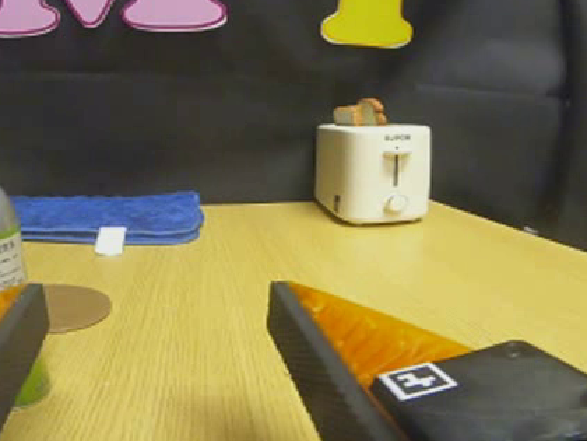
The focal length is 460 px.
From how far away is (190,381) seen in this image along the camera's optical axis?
0.823 ft

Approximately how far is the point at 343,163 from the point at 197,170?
235mm

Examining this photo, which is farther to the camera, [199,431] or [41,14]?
[41,14]

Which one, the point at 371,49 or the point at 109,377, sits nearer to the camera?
the point at 109,377

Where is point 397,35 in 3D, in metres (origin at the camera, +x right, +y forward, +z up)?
(0.185, 0.647, 0.317)

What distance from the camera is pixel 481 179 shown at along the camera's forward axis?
2.516ft

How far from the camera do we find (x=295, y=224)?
61.7 cm

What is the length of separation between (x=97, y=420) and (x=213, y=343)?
112mm

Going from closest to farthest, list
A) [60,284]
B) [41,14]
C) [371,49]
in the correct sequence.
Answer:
[60,284] → [41,14] → [371,49]

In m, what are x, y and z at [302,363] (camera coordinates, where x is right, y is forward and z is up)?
(0.005, 0.122, -0.046)

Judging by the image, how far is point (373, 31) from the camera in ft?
2.083

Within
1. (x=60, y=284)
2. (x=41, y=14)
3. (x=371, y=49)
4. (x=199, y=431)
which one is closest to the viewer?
(x=199, y=431)

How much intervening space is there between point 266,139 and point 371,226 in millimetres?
230

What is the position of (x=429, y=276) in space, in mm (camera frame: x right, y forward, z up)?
(135, 419, -65)

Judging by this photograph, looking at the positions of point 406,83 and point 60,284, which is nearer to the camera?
point 60,284

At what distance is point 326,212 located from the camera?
0.681 m

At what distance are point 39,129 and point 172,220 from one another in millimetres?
271

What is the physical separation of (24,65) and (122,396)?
559 millimetres

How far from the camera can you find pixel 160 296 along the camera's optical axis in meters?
0.373

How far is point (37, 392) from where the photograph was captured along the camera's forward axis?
19.8 cm

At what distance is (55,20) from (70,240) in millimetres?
361

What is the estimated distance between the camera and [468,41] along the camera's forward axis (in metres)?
0.658

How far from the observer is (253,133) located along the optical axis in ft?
2.217
